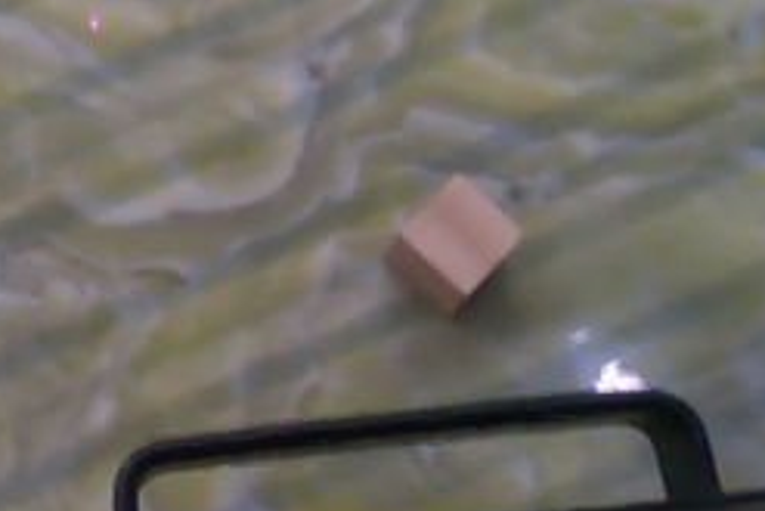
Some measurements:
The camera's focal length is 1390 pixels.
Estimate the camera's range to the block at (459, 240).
45.7 centimetres.

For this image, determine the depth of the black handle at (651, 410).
34.3 centimetres.

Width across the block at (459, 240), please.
3.6 centimetres.

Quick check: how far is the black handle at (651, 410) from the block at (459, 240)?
13.1 centimetres.

